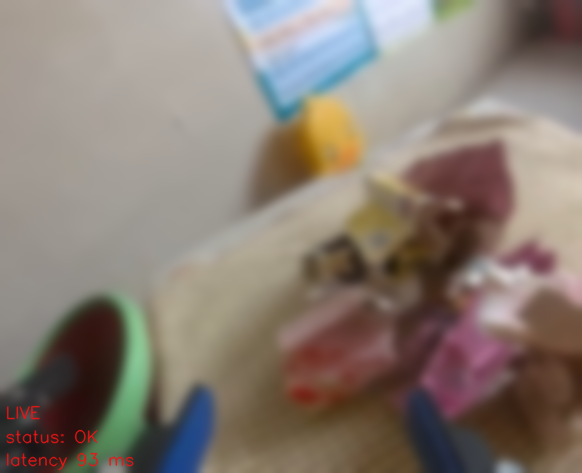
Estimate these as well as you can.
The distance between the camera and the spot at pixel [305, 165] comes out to 0.892 metres.
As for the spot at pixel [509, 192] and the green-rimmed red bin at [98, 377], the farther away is the green-rimmed red bin at [98, 377].
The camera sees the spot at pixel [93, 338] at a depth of 0.446 metres.
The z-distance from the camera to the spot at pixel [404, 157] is 0.451 metres.
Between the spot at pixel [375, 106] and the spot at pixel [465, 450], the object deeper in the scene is the spot at pixel [375, 106].
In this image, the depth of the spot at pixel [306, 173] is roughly 0.900 metres.
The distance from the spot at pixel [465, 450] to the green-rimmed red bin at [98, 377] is 0.508 metres.
